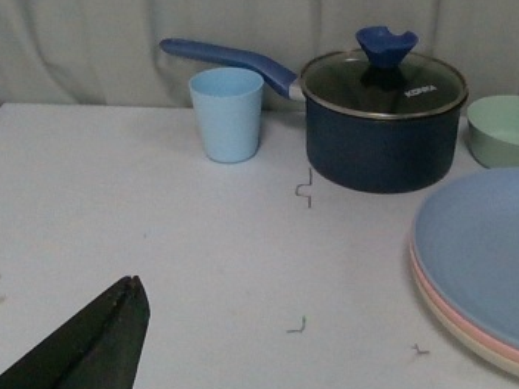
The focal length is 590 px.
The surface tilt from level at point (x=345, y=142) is 83 degrees.
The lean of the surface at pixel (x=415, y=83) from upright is 87 degrees.
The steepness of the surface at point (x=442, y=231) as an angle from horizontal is 39 degrees.
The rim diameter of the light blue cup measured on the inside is 65 mm.
